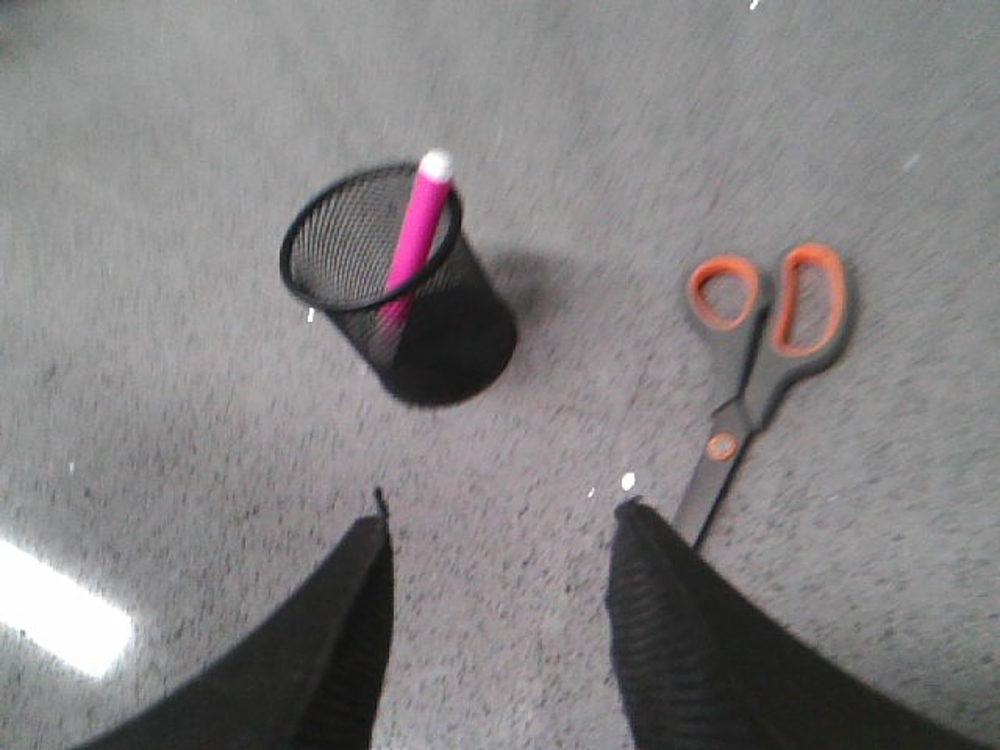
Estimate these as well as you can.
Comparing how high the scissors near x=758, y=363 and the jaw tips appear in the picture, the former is higher.
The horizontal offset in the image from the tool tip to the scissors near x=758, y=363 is 11.7 centimetres right.
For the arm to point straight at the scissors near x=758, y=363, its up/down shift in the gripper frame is 5.3 centimetres down.
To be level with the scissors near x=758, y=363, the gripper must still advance 22.5 centimetres.
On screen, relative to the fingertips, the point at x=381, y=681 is lower.
